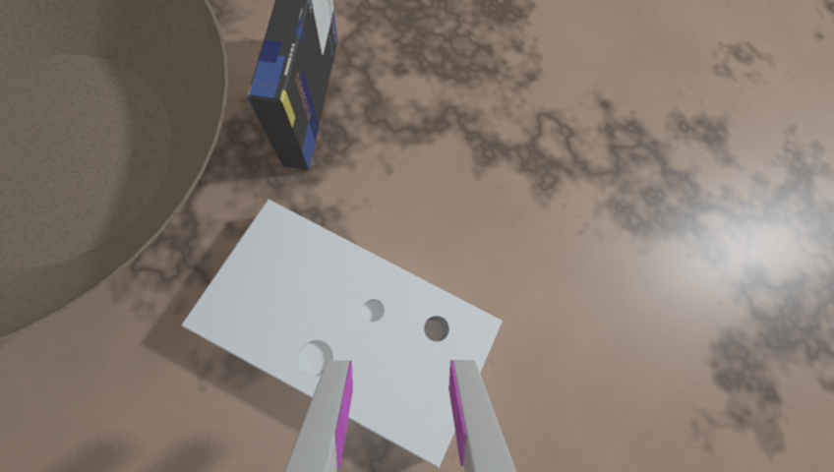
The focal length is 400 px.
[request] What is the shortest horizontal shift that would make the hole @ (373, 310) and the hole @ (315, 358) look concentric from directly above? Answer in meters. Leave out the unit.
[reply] 0.03
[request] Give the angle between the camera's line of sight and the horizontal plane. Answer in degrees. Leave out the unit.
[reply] 72
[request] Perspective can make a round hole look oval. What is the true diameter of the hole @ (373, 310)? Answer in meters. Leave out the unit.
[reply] 0.01
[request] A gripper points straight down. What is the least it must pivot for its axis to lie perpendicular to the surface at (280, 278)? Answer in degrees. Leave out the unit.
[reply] 0
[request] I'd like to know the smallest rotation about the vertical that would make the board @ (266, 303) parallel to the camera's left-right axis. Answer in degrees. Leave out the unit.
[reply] 27
